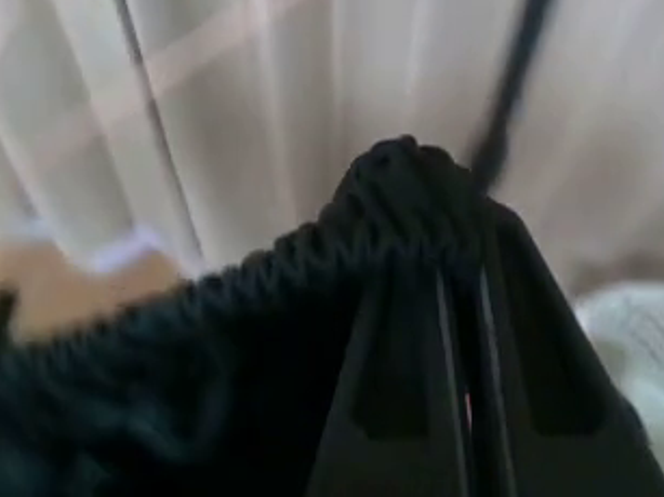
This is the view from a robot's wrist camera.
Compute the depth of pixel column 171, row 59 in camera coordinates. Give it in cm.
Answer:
88.2 cm
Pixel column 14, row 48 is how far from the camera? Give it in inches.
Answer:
37.3 in
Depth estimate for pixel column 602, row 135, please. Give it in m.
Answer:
0.932 m
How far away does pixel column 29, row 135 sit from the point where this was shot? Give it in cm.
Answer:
108.3 cm
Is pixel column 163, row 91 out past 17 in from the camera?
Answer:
Yes
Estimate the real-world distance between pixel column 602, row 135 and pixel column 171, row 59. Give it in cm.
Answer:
56.9 cm
